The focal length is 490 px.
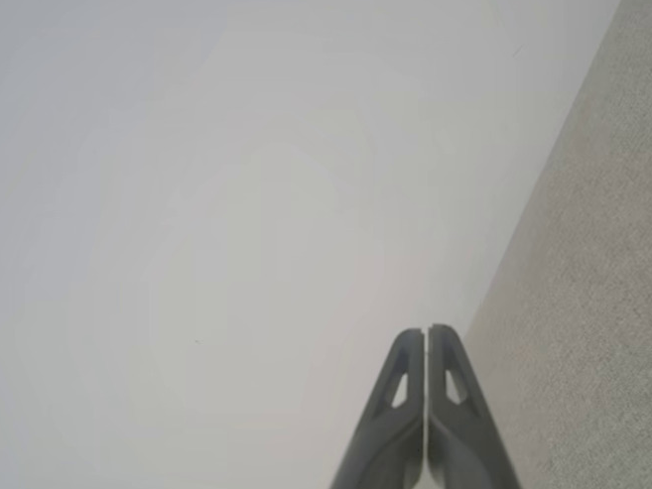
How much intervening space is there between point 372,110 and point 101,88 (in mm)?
263

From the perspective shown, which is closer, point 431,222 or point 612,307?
point 612,307

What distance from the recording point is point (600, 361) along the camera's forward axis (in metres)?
0.220

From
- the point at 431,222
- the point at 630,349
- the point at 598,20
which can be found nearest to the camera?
the point at 630,349

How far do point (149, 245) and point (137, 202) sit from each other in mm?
54

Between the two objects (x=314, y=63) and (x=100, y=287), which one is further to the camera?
(x=100, y=287)

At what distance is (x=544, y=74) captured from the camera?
1.645 ft

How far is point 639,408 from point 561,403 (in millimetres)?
64

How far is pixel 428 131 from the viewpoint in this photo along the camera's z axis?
1.780ft

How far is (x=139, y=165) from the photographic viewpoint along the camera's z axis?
55.4 cm

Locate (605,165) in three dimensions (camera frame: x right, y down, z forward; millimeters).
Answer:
(161, -47, 261)

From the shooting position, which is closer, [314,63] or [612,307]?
[612,307]

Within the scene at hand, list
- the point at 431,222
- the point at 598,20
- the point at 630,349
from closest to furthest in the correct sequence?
the point at 630,349, the point at 598,20, the point at 431,222

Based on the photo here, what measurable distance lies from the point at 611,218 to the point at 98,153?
0.498 m

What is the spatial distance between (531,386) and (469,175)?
328 mm

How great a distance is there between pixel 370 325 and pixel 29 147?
42.9 cm

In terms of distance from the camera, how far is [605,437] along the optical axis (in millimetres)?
206

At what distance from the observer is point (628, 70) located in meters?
0.262

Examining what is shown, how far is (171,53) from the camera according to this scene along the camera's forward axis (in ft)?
1.626

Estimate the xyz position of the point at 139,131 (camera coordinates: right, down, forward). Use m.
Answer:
(-0.185, -0.114, 0.536)

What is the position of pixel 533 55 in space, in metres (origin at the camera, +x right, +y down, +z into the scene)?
(0.219, -0.203, 0.494)

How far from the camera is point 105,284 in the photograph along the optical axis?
2.083 ft

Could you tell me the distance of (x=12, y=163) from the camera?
0.563 m
